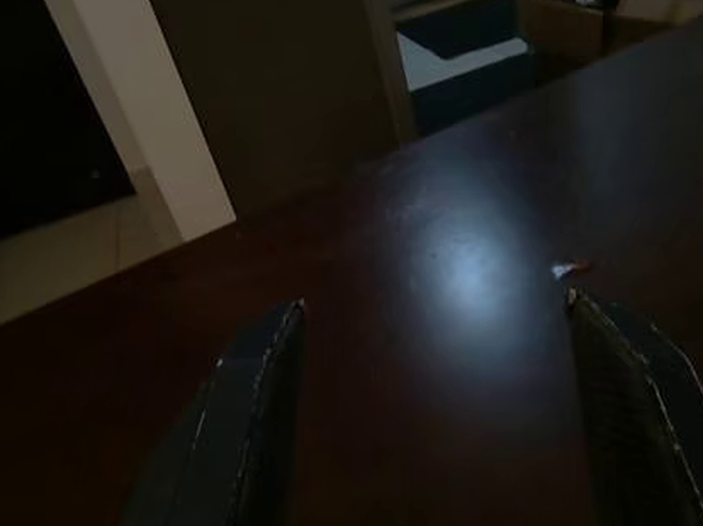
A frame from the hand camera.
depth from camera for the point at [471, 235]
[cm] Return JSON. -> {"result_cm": 44.8}
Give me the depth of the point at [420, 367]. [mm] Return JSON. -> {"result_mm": 360}
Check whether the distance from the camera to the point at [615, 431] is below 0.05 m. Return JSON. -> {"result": false}
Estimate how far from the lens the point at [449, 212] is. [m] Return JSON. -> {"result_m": 0.476}
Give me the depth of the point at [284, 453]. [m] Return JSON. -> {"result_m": 0.091}
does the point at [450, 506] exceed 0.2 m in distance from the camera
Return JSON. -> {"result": true}
